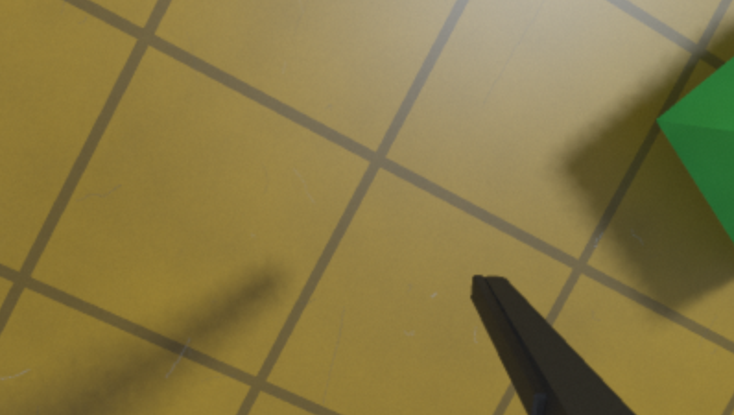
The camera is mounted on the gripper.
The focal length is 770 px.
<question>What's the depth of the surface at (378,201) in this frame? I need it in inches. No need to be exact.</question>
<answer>7</answer>
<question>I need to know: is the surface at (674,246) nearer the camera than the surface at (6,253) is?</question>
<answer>no</answer>
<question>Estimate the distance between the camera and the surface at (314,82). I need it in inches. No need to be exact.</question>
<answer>7</answer>
